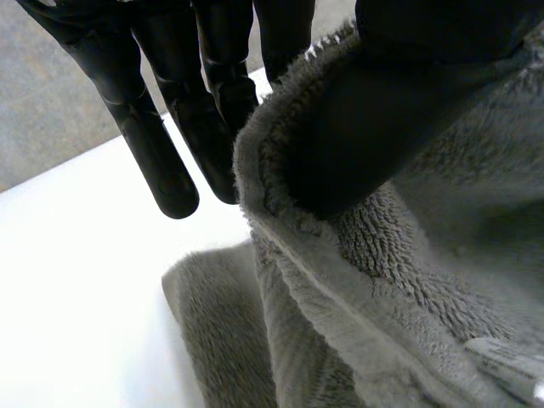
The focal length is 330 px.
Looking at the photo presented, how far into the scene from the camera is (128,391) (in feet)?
0.780

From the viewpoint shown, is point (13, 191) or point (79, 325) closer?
point (79, 325)

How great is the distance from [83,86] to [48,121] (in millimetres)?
87

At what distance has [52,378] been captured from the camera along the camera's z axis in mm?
256

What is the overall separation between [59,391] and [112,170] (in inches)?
14.25

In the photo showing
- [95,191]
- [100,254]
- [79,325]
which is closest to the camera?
[79,325]

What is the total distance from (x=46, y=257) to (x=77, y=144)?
281mm

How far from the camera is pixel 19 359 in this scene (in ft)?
0.920

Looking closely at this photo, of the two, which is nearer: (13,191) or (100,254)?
(100,254)

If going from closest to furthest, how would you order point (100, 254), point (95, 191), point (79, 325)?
point (79, 325)
point (100, 254)
point (95, 191)

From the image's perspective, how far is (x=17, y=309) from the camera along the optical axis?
33.3 cm

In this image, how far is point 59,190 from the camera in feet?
1.727

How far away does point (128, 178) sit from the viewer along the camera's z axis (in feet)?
1.647

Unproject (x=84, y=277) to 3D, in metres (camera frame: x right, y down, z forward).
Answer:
(-0.203, 0.076, 0.357)

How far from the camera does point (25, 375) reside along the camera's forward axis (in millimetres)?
265

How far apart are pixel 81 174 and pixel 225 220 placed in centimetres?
32.3

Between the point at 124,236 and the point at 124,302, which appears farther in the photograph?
the point at 124,236

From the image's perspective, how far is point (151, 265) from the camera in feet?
1.153

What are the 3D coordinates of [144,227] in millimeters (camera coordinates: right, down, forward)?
(-158, 25, 409)

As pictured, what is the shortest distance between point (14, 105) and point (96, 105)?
0.390 feet

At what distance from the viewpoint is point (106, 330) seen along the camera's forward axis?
0.285 meters

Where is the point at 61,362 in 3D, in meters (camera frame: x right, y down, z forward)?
(-0.170, 0.126, 0.267)

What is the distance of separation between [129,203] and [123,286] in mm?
154
